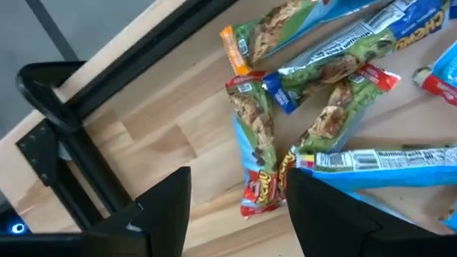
<question>Horizontally in the camera view, the space between the blue bar near [389, 159] and the black frame rail near [76, 123] lies on which side of the blue bar near [389, 159], right or left?
(1) left
(2) right</question>
<answer>1</answer>
<question>If the blue bar near [389, 159] is struck on the side facing away from the black frame rail near [76, 123], which way does it get knocked from the camera's view, left or right?
(1) right
(2) left</question>
<answer>2</answer>
